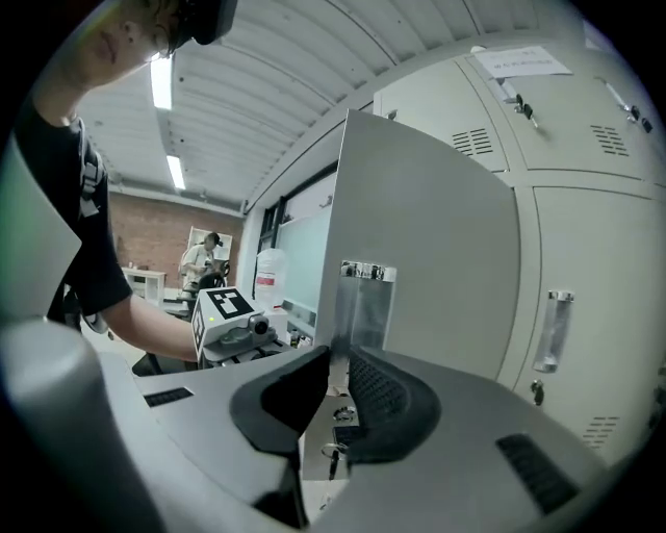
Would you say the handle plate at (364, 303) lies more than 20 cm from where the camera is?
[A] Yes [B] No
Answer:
[B] No
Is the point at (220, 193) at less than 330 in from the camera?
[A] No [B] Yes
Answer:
[B] Yes
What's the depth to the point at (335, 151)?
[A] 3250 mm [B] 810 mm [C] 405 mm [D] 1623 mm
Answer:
[D] 1623 mm
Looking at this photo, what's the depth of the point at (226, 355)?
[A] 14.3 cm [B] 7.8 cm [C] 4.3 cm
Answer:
[A] 14.3 cm
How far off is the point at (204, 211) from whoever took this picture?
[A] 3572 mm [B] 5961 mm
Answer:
[A] 3572 mm
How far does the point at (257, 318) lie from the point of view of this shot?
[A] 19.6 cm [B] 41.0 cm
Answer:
[A] 19.6 cm
